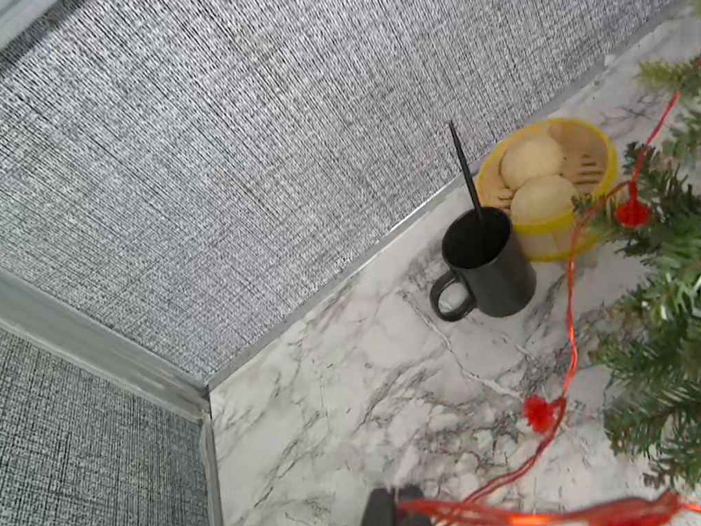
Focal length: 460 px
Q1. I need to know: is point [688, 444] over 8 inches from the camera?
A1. yep

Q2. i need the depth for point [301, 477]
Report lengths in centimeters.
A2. 55.0

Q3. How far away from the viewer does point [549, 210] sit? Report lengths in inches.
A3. 19.5

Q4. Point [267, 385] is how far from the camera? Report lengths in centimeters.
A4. 65.6

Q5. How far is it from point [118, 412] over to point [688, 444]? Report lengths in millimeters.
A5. 645

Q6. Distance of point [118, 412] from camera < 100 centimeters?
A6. yep

